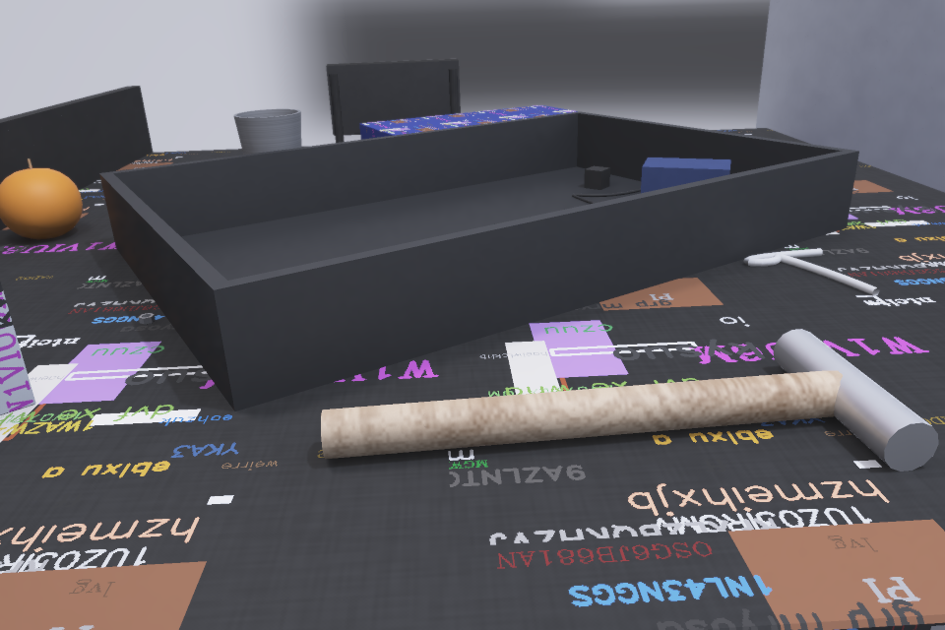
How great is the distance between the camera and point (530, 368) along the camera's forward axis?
467mm

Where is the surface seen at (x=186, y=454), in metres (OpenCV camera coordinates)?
(-0.150, 0.073, 0.389)

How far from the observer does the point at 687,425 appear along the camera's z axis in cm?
38.5

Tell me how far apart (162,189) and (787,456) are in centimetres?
62.3

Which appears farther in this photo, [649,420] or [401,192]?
[401,192]

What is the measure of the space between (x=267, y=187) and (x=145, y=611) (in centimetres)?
57.4

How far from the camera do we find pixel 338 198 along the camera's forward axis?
84.3 centimetres

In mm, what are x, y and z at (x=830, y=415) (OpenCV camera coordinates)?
(190, 54, 395)

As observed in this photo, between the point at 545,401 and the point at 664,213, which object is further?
the point at 664,213

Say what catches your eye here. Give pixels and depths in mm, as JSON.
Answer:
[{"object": "cube", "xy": [597, 177], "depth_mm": 889}]

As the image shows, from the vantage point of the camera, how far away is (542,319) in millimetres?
540

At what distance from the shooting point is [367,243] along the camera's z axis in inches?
28.26

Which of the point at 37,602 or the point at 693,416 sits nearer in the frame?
the point at 37,602

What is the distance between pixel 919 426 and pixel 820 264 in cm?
31.3

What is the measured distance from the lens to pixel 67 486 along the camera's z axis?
36.5cm

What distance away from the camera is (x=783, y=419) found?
1.288ft

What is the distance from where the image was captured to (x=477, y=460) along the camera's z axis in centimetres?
37.5

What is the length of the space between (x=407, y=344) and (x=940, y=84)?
4031 mm
